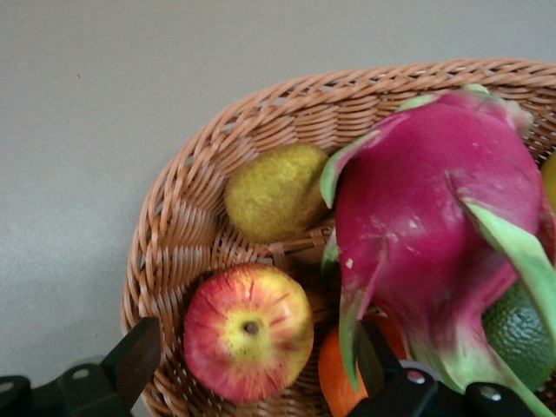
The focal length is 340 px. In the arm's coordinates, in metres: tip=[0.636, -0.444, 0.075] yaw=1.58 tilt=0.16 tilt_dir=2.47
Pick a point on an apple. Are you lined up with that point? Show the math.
Apple: at (248, 336)
Going straight down, the gripper lands at: (259, 337)
Error right in the image ~ -0.005 m
Error up in the image ~ 0.000 m
Image right, in the arm's axes = (cos(yaw), sin(yaw)) = (cos(1.58), sin(1.58)) = (-0.009, 1.000)
Image up, in the arm's axes = (-sin(yaw), cos(yaw)) = (-1.000, -0.009)
Move = error right * image right + error up * image up = -0.005 * (-0.009, 1.000) + 0.000 * (-1.000, -0.009) = (0.000, -0.005) m
Goal = tip + move = (0.636, -0.444) + (0.000, -0.005) = (0.636, -0.449) m
Distance to move = sqrt(0.000**2 + (-0.005)**2) = 0.005 m
Lined up (within 0.02 m)? 0.005 < 0.02, so yes
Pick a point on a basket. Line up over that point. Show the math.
Basket: at (186, 239)
Going straight down, the gripper lands at: (259, 337)
Error right in the image ~ -0.040 m
Error up in the image ~ 0.048 m
Image right, in the arm's axes = (cos(yaw), sin(yaw)) = (cos(1.58), sin(1.58)) = (-0.009, 1.000)
Image up, in the arm's axes = (-sin(yaw), cos(yaw)) = (-1.000, -0.009)
Move = error right * image right + error up * image up = -0.040 * (-0.009, 1.000) + 0.048 * (-1.000, -0.009) = (-0.048, -0.040) m
Goal = tip + move = (0.636, -0.444) + (-0.048, -0.040) = (0.588, -0.484) m
Distance to move = sqrt((-0.048)**2 + (-0.040)**2) = 0.062 m
Lined up before moving (within 0.02 m)? 0.062 >= 0.02, so no
